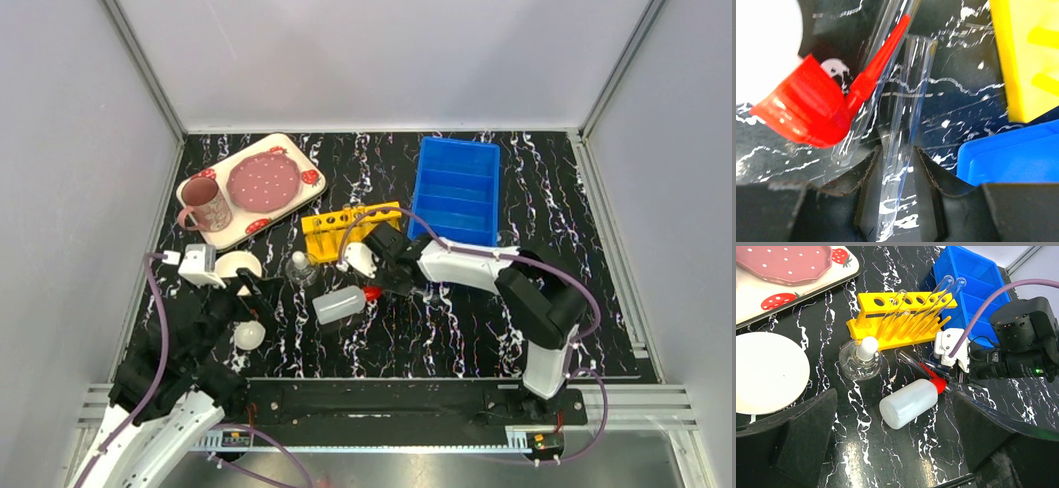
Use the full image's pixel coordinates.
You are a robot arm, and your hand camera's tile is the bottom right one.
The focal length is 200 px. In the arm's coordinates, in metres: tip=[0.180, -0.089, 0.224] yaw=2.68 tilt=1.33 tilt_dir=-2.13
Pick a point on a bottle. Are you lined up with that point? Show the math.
Bottle: at (910, 402)
Going straight down, the gripper lands at: (844, 431)
Error right in the picture: about 0.097 m
Error up in the picture: about 0.048 m
Picture right, in the arm's axes = (cos(yaw), sin(yaw)) = (cos(2.68), sin(2.68)) = (-0.895, 0.445)
Picture up, in the arm's axes = (-sin(yaw), cos(yaw)) = (-0.445, -0.895)
Move = error right * picture right + error up * picture up = 0.097 * (-0.895, 0.445) + 0.048 * (-0.445, -0.895) = (-0.108, 0.000) m
Goal = tip + move = (0.180, -0.089) + (-0.108, 0.000) = (0.072, -0.089) m
Distance to move = sqrt((-0.108)^2 + 0.000^2) = 0.108 m
Lined up (within 0.02 m)? 0.108 >= 0.02, so no
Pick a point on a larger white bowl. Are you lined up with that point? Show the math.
Larger white bowl: at (766, 372)
Going straight down, the gripper lands at: (844, 431)
Error right in the picture: about -0.134 m
Error up in the picture: about 0.077 m
Picture right, in the arm's axes = (cos(yaw), sin(yaw)) = (cos(2.68), sin(2.68)) = (-0.895, 0.445)
Picture up, in the arm's axes = (-sin(yaw), cos(yaw)) = (-0.445, -0.895)
Move = error right * picture right + error up * picture up = -0.134 * (-0.895, 0.445) + 0.077 * (-0.445, -0.895) = (0.086, -0.129) m
Goal = tip + move = (0.180, -0.089) + (0.086, -0.129) = (0.266, -0.218) m
Distance to move = sqrt(0.086^2 + (-0.129)^2) = 0.155 m
Lined up (within 0.02 m)? 0.155 >= 0.02, so no
